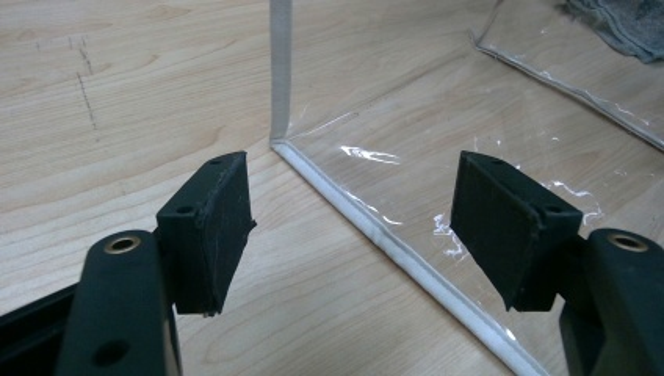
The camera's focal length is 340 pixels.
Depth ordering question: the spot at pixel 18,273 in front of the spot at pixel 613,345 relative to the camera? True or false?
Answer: False
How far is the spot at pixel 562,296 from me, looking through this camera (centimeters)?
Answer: Measured from the camera, the spot at pixel 562,296 is 7.5 cm away.
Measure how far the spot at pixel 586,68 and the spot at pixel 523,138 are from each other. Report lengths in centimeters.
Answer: Measured in 3D, the distance from the spot at pixel 586,68 to the spot at pixel 523,138 is 15.9 cm.
